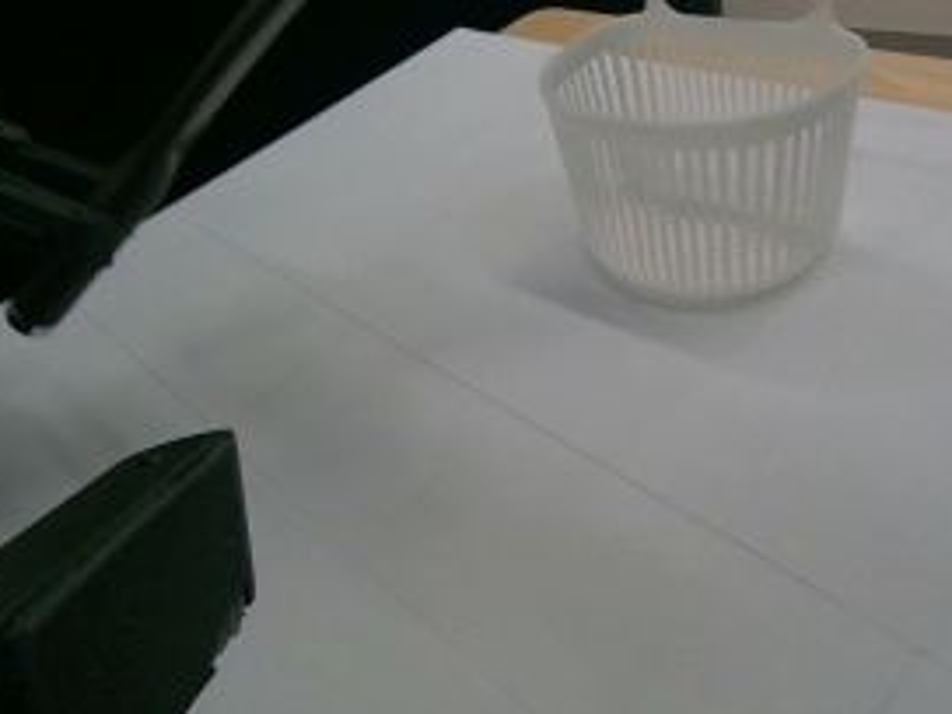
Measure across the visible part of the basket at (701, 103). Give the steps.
Actual size: about 12.0 cm
Edges: (561, 154), (845, 154)
Size in the image = 845 - 561 = 284 px
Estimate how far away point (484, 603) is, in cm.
27.9
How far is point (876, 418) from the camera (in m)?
0.297
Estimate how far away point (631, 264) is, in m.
0.361
